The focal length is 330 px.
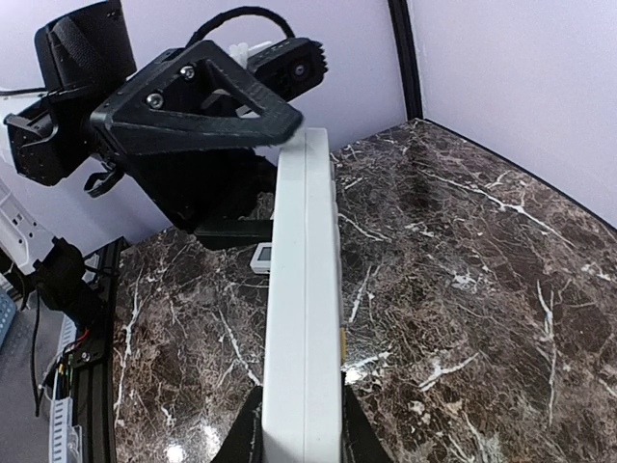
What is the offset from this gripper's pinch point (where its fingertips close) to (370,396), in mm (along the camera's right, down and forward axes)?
(68, 106, 193)

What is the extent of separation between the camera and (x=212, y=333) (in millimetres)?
396

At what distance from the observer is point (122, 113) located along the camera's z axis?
11.9cm

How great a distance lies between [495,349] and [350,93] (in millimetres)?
567

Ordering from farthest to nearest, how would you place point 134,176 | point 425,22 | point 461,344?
point 425,22 → point 461,344 → point 134,176

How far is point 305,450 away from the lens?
6.4 centimetres

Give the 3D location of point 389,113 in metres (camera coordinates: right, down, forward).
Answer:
(0.211, -0.276, 0.717)

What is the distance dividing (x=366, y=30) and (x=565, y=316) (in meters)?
0.619

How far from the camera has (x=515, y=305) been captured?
30.6 centimetres

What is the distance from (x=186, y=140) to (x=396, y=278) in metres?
0.324

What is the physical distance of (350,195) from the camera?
53.2 cm

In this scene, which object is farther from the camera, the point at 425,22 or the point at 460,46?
the point at 425,22

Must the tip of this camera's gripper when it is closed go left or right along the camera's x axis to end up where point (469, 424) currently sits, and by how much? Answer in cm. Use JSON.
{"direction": "right", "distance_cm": 15.3}

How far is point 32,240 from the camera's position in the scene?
34.6 cm

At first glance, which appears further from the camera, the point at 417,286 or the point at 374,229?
the point at 374,229

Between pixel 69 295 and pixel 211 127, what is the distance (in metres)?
0.433

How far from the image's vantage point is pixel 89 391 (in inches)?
14.18

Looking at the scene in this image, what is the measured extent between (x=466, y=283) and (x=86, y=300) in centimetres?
53.2

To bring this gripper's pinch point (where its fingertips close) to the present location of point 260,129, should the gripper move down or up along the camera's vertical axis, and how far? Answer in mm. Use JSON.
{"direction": "up", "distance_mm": 89}

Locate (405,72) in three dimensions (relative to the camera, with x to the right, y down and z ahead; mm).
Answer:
(237, -356, 655)

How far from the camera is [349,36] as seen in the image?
1.914 ft

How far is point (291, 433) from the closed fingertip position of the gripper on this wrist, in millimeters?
28

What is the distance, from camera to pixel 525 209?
0.399 m

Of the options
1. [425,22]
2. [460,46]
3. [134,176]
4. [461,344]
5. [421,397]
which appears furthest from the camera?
[425,22]

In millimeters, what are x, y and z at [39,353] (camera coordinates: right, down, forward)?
(-463, 215, 434)

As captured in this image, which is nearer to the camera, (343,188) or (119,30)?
(119,30)

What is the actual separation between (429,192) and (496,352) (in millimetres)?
276
